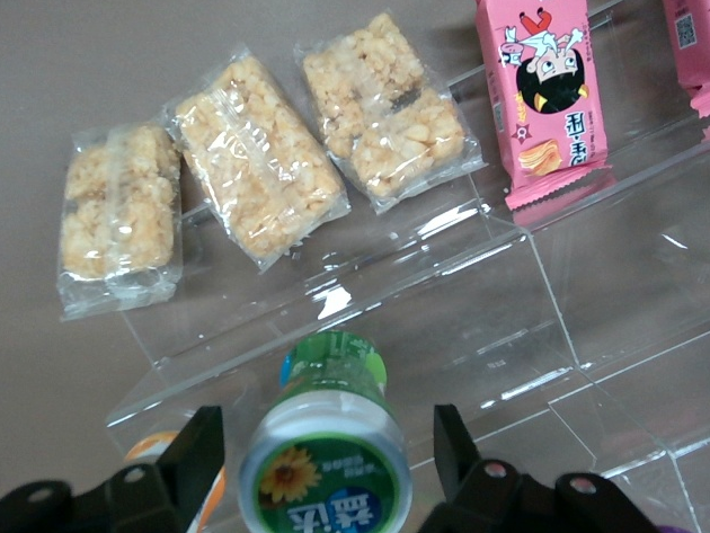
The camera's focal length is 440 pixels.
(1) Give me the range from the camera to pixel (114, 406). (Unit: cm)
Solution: 31.2 cm
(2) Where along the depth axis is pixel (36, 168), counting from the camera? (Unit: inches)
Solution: 11.2 in
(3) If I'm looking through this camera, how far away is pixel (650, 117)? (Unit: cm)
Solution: 27.7 cm
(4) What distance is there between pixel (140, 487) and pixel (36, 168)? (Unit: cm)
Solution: 27.2 cm
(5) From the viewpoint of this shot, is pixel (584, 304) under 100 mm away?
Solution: no
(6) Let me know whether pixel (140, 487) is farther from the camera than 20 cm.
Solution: no
